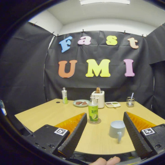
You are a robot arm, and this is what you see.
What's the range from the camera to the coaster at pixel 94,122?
42 centimetres
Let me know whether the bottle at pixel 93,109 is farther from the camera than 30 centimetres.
yes
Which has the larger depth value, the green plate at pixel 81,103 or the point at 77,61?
the point at 77,61
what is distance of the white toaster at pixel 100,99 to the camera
69 centimetres
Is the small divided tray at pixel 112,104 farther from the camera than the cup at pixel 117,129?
yes
